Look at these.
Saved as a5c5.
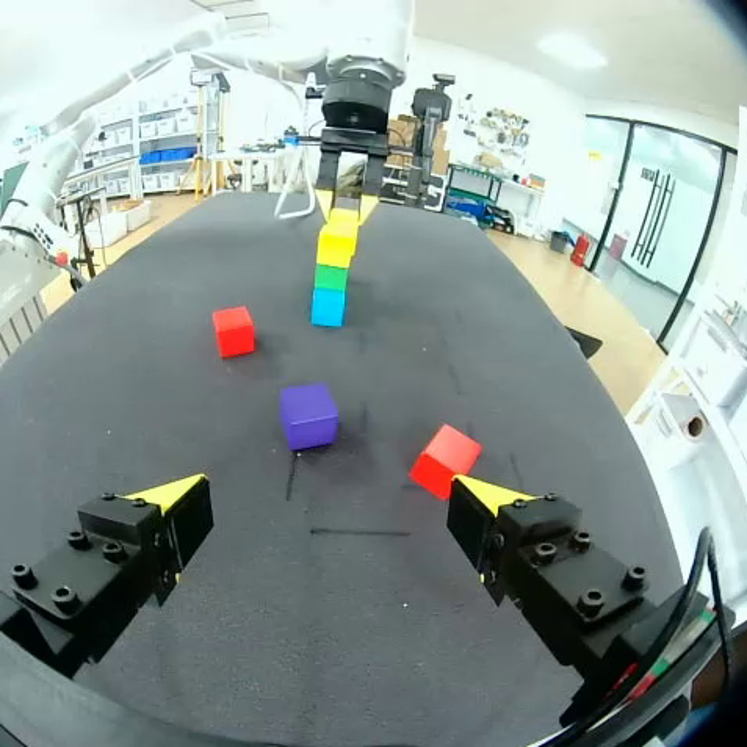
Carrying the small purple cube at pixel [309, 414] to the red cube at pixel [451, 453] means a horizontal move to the right in the frame.
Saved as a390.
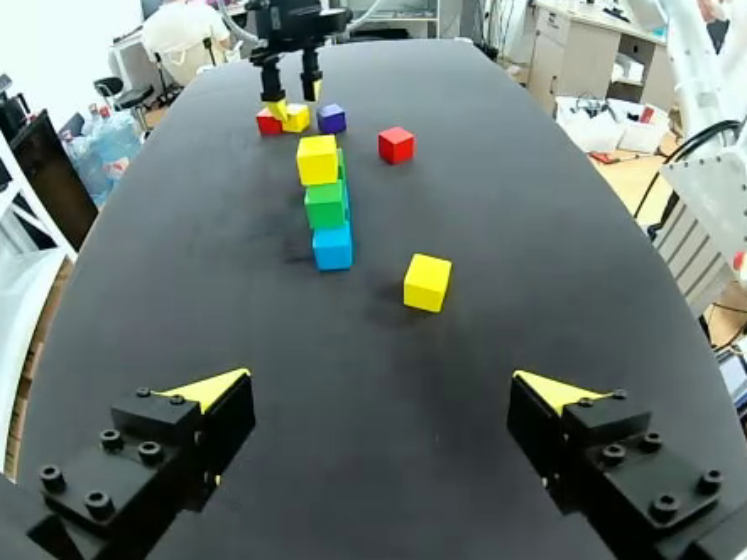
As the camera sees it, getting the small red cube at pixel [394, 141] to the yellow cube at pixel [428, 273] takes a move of 2.1 cm right, 14.3 cm down and 12.6 cm back.
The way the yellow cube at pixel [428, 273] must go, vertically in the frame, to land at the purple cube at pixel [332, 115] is up.
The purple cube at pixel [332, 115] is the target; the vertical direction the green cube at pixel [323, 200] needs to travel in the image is up.
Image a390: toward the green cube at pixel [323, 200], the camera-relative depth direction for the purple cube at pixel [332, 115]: closer
